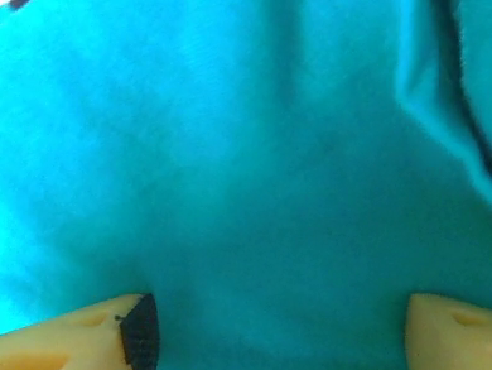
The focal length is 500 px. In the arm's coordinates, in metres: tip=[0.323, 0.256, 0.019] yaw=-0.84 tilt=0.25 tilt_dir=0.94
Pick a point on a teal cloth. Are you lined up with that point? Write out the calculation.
Teal cloth: at (374, 75)
Where the gripper would land: (281, 319)
Offset right in the picture ≈ 0.015 m
Offset up in the picture ≈ 0.047 m
Picture right, in the arm's axes = (cos(yaw), sin(yaw)) = (cos(-0.84), sin(-0.84)) = (0.667, -0.745)
Picture up, in the arm's axes = (-sin(yaw), cos(yaw)) = (0.745, 0.667)
Move = offset right × picture right + offset up × picture up = 0.015 × (0.667, -0.745) + 0.047 × (0.745, 0.667) = (0.045, 0.020) m
New position = tip + move = (0.323, 0.256) + (0.045, 0.020) = (0.368, 0.276) m
Length of the move = √(0.045² + 0.020²) = 0.049 m
Lined up (within 0.02 m)? 0.049 ≥ 0.02, so no
